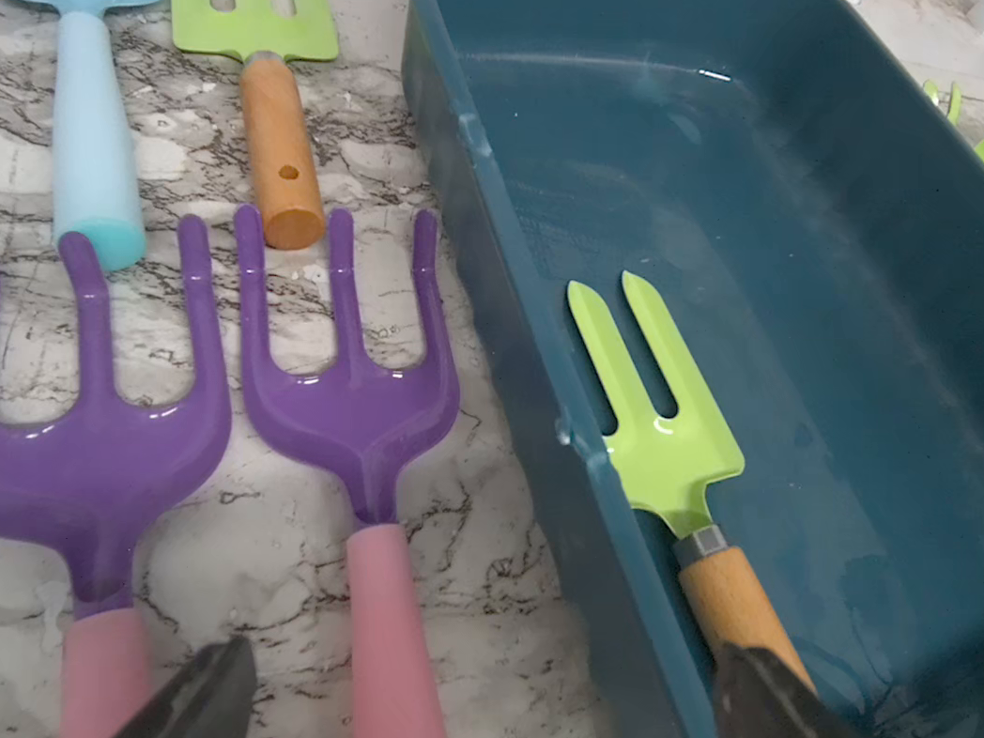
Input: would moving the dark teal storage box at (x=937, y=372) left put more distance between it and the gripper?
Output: no
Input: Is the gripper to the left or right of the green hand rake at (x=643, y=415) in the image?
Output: left
